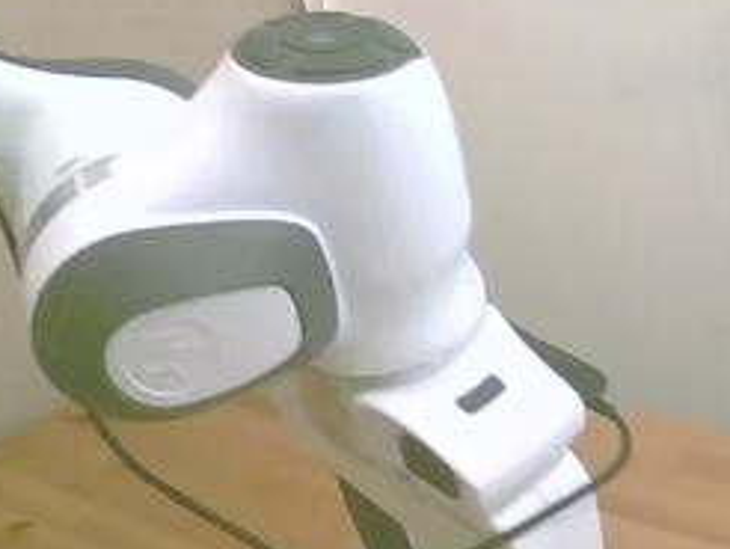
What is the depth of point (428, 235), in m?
0.441
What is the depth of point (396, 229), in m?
0.432
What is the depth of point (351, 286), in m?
0.441
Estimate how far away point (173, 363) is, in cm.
41.6
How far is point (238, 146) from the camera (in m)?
0.413
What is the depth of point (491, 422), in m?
0.461
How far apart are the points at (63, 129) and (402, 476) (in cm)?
21.5
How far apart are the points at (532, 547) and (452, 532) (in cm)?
6.5
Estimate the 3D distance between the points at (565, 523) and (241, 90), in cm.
21.6
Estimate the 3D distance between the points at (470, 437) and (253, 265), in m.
0.116
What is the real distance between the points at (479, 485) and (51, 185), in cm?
20.2
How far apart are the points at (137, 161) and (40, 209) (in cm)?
5.2
